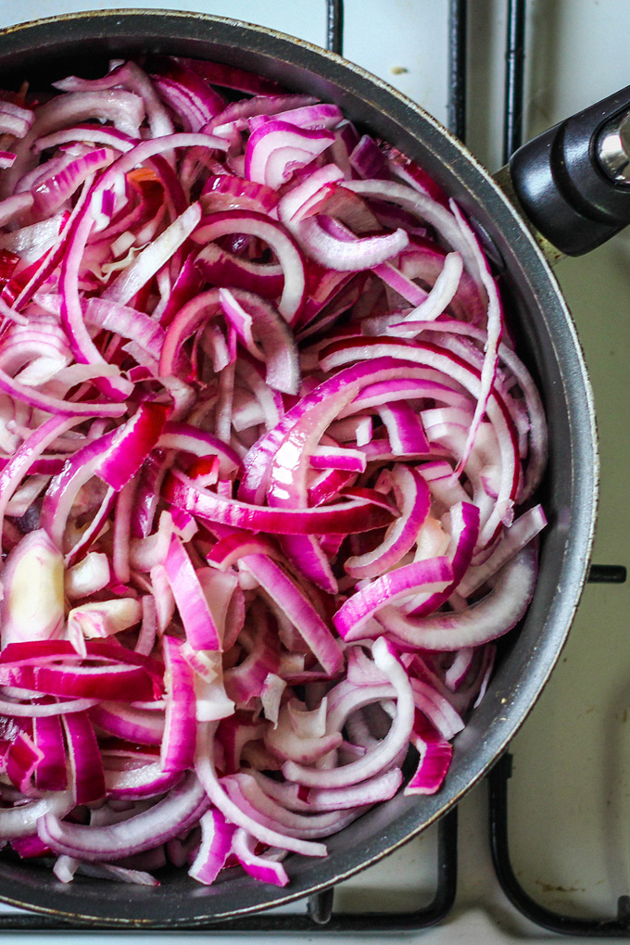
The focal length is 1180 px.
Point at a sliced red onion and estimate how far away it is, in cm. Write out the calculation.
Position in the image: (276, 516)
Edge pixels: (164, 497), (387, 523)
Apparent size = sqrt((387 - 164)**2 + (523 - 497)**2) = 225 px
Actual size ~ 6.7 cm
Depth = focal length * actual size / apparent size = 1180 * 6.7 / 225 = 35.1 cm
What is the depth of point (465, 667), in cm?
37.2
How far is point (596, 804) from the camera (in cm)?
41.7
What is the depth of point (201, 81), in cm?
36.3
